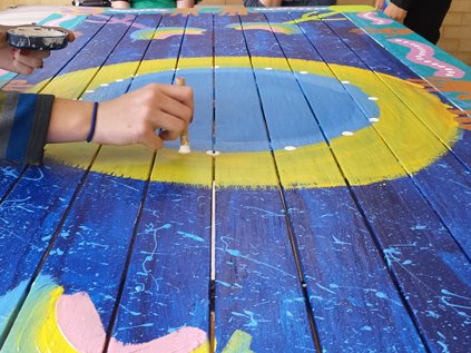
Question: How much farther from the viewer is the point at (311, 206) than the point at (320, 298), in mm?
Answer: around 129 mm

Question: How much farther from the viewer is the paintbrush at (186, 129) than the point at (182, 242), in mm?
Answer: around 155 mm

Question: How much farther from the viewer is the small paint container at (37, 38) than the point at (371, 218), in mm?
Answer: around 236 mm

